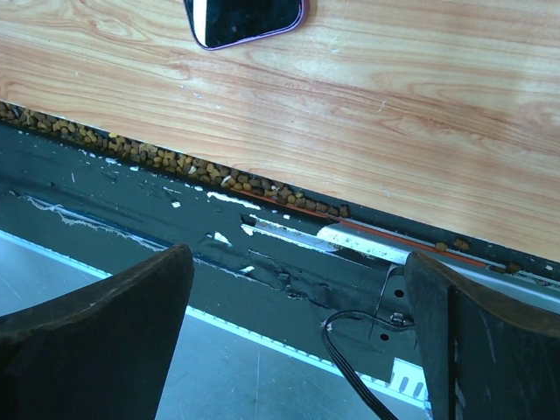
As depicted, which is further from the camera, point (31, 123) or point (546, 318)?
point (31, 123)

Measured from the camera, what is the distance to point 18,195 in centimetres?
37.3

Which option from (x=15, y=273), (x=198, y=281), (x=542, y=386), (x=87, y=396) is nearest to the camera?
(x=542, y=386)

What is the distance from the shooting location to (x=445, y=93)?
18.6 cm

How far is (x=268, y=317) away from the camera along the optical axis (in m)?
0.304

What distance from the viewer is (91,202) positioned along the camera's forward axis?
13.28 inches

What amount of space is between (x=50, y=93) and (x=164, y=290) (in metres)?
0.254

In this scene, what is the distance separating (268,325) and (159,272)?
202 millimetres

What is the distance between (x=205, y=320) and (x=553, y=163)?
0.287 m

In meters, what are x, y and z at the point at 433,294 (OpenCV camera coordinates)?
(0.046, 0.025, 0.108)

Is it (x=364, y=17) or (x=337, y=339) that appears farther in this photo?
(x=337, y=339)

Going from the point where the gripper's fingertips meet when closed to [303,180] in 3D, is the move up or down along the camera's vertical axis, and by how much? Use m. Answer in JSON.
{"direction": "up", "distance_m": 0.036}

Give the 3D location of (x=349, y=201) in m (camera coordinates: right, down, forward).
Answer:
(0.048, -0.006, 0.252)

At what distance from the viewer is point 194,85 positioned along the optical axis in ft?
0.807

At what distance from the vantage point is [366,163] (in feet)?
0.718

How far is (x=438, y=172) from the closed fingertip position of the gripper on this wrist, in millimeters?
106

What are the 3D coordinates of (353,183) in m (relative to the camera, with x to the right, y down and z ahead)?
(0.045, -0.016, 0.227)

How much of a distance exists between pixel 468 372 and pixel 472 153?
142 millimetres

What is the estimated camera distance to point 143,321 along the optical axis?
0.111 meters

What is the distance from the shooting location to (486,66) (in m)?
0.174

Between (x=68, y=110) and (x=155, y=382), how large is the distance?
0.844 feet

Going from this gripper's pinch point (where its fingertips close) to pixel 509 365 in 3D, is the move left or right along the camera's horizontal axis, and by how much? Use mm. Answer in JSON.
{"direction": "right", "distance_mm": 35}

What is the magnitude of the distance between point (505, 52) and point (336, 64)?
84mm

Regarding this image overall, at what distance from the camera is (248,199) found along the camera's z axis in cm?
27.2

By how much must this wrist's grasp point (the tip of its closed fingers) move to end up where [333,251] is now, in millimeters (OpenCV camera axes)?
(30, 11, 107)

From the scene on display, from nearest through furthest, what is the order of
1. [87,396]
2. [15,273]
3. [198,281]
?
[87,396] < [198,281] < [15,273]
